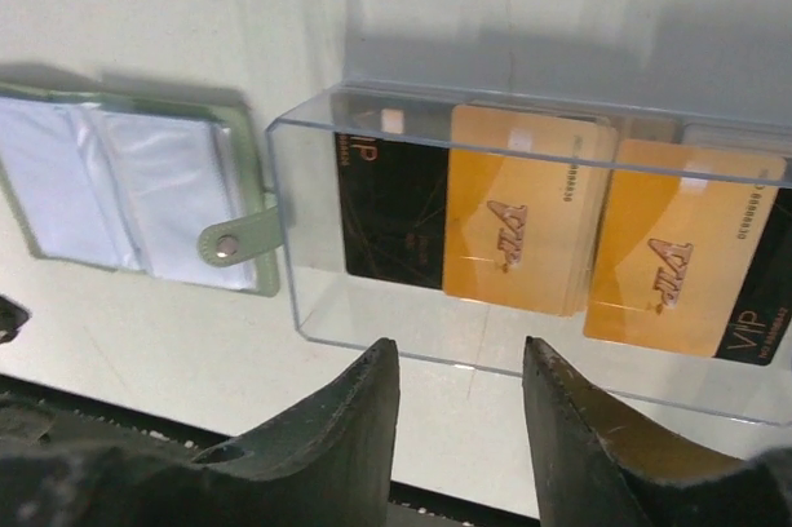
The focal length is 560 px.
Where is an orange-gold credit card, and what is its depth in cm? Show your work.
Position in the image: (684, 224)
Edge pixels: (600, 230), (750, 259)
Size in pixels = √((750 - 600)² + (259 - 230)²) = 153 px
Actual size ≈ 5.5 cm
Depth = focal length × actual size / size in pixels = 560 × 5.5 / 153 = 20.1 cm
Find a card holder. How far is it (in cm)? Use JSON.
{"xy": [128, 178], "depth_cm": 27.2}
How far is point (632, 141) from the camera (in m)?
0.190
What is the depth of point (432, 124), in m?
0.202
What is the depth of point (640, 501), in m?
0.070
